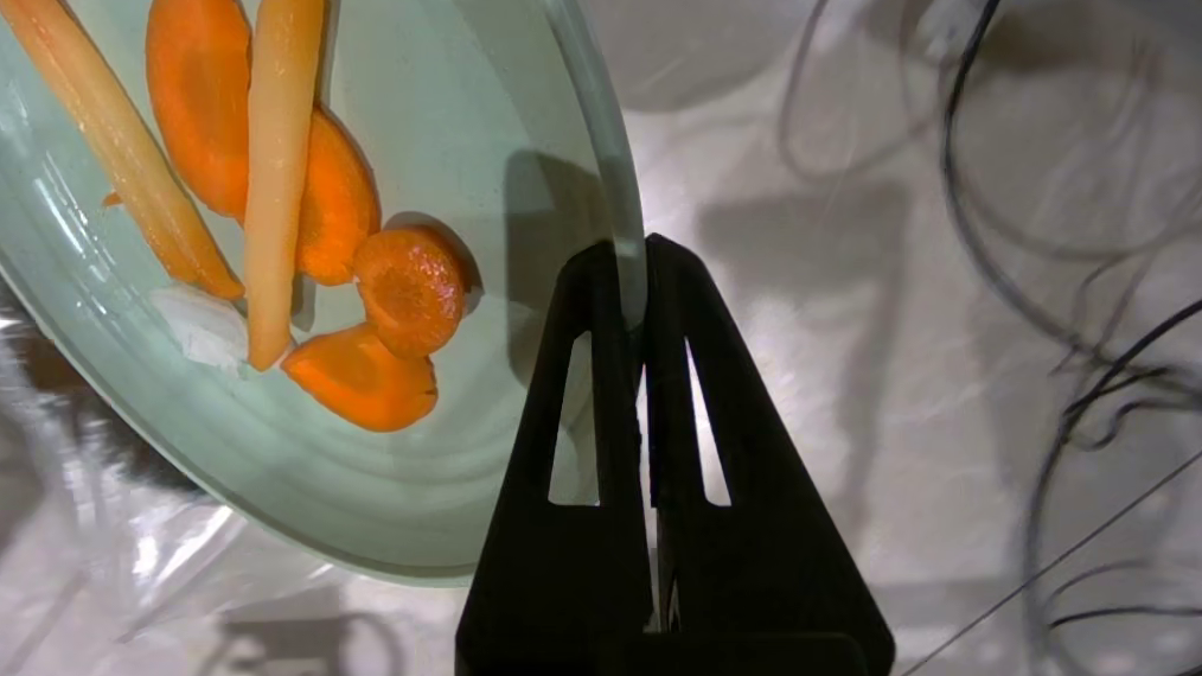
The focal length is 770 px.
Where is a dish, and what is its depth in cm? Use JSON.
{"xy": [424, 56], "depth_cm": 13.6}
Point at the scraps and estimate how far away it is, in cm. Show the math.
Pixel: (282, 210)
Edge pixels: (248, 159), (306, 166)
Apparent span = sqrt((306 - 248)**2 + (166 - 159)**2) = 58 px
Real span ~ 1.1 cm
Distance from the camera = focal length * real span / apparent span = 770 * 1.1 / 58 = 14.6 cm
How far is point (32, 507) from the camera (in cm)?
74.9
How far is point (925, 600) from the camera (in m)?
0.637
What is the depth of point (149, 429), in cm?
20.6
